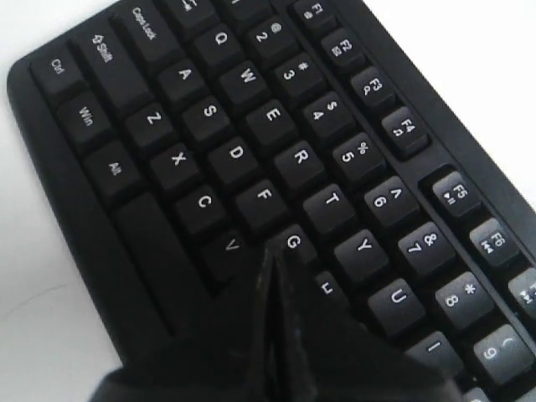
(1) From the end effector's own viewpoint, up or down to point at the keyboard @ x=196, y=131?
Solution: I'd say up.
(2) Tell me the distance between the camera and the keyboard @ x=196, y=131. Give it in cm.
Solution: I'd estimate 15.1 cm.
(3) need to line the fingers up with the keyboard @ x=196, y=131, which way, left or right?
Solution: Left, I think.
